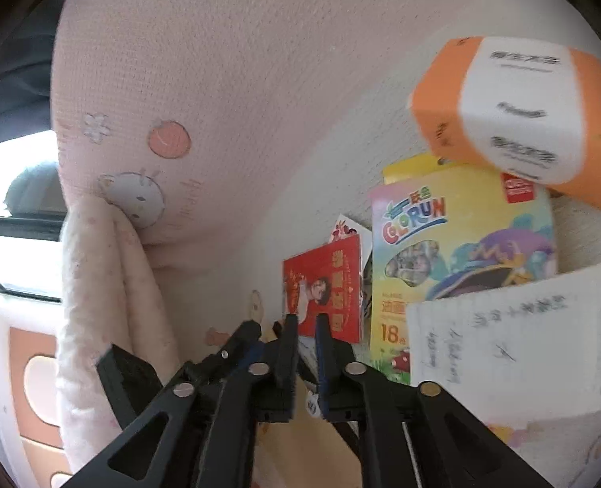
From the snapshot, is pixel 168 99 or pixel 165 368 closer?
pixel 168 99

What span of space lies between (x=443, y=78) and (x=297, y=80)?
187 mm

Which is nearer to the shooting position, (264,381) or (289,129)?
(264,381)

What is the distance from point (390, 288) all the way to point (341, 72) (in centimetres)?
21.9

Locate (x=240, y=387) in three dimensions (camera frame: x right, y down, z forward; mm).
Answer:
(-19, 45, 66)

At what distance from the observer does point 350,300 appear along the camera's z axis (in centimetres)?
20.3

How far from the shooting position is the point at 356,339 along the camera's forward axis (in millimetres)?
191

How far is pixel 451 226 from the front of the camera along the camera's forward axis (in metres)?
0.127

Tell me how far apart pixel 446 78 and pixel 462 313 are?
0.391 feet

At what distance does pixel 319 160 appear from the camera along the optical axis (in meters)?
0.274

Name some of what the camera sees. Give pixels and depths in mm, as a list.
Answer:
- folded pink blanket (101, 298): 253 mm

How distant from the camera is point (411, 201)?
6.03 inches

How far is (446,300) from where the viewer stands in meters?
0.116

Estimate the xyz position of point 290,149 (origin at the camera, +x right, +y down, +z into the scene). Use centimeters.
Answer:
(-1.3, -12.2, 30.0)

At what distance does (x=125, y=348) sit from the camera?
252 mm

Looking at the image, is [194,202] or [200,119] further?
[194,202]

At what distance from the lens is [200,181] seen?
352 millimetres

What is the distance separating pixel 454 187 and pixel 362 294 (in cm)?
11.1
